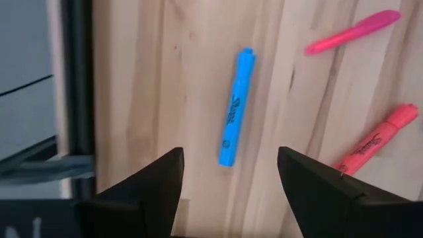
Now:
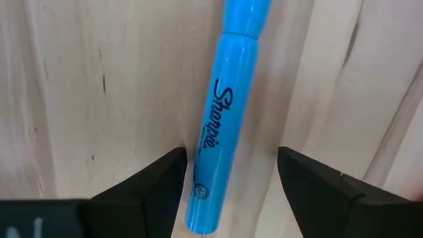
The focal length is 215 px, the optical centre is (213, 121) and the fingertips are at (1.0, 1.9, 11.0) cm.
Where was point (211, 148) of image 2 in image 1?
[230, 123]
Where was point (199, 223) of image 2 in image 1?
[224, 160]
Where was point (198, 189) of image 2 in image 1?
[224, 143]
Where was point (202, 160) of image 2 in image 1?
[227, 129]
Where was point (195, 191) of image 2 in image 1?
[223, 144]
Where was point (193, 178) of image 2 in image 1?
[222, 137]
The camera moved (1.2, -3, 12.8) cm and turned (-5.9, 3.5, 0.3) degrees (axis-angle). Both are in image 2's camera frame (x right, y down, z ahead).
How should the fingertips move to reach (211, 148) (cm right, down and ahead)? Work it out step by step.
Match in image 1: (230, 123)
Lens distortion: small
With the camera's turn undone = (230, 123) rotated by (5.9, -3.5, -0.3) degrees = (217, 101)
Disparity in y = 101 - 148 = -47 px
Pixels from centre = 101 - 121 = -20 px
Depth = (focal length · move down - pixels from centre · move ahead) / disparity = (215 · (-3) - (-20) · 12.8) / (-47) = (-645 - (-256)) / (-47) = -389 / (-47) = 8.3 cm
Right of the camera = (x - centre x) · depth / focal length = (211 - 213) · 8.3 / 215 = -0.1 cm
Down from the camera = (y - centre y) · depth / focal length = (148 - 121) · 8.3 / 215 = 1.0 cm
Offset = (right, down, depth) - fingertips = (-0.1, 1.0, 8.3) - (1.0, 1.9, 11.0) = (-1.1, -0.9, -2.7) cm
If I closed now, would that point be between the fingertips? maybe
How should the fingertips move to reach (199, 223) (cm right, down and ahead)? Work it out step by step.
Match in image 1: (224, 160)
Lens distortion: small
With the camera's turn undone = (224, 160) rotated by (5.9, -3.5, -0.3) degrees = (211, 137)
Disparity in y = 137 - 223 = -86 px
Pixels from centre = 137 - 121 = 16 px
Depth = (focal length · move down - pixels from centre · move ahead) / disparity = (215 · (-3) - 16 · 12.8) / (-86) = (-645 - 204.8) / (-86) = -849.8 / (-86) = 9.9 cm
Right of the camera = (x - centre x) · depth / focal length = (199 - 213) · 9.9 / 215 = -0.6 cm
Down from the camera = (y - centre y) · depth / focal length = (223 - 121) · 9.9 / 215 = 4.7 cm
Offset = (right, down, depth) - fingertips = (-0.6, 4.7, 9.9) - (1.0, 1.9, 11.0) = (-1.6, 2.8, -1.1) cm
If I closed now, would that point be between the fingertips? no
